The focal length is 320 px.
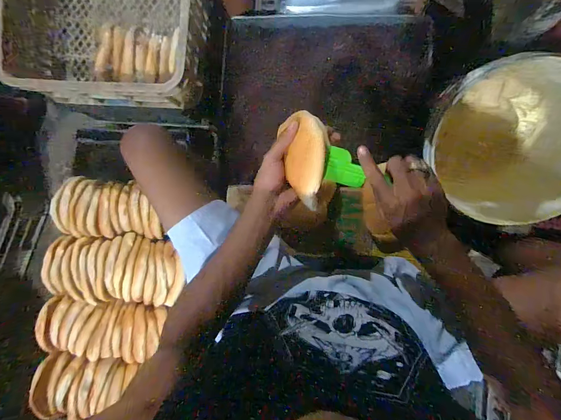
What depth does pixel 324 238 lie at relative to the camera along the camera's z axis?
0.677 meters

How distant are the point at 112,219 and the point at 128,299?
226 millimetres

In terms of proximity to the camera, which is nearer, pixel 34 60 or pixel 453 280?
pixel 453 280

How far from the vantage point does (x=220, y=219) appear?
55.4 cm

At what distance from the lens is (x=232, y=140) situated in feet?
2.803

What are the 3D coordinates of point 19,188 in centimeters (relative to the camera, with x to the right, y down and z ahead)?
(-72.4, -5.9, 87.2)

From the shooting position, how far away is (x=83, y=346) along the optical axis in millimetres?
839

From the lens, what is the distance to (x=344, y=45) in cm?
76.9

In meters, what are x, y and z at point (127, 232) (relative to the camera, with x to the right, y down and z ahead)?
(-0.432, 0.065, 0.892)

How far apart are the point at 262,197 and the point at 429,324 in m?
0.335

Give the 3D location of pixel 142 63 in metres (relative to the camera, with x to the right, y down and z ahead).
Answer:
(-0.312, -0.332, 0.713)

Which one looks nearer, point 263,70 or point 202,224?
point 202,224

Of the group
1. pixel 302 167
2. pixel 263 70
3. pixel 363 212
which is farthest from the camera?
pixel 263 70

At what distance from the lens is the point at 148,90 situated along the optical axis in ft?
2.254

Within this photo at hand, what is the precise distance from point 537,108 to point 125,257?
1.104 metres

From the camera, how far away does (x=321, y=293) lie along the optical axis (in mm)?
483

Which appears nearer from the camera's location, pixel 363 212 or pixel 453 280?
pixel 453 280

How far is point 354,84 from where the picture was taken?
2.657 feet

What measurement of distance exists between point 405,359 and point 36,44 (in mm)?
1024

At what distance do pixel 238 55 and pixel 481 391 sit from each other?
0.822m

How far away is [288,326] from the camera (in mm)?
368

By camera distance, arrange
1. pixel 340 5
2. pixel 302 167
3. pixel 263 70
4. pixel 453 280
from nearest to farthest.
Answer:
1. pixel 302 167
2. pixel 453 280
3. pixel 340 5
4. pixel 263 70

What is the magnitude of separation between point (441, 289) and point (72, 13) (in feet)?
3.480
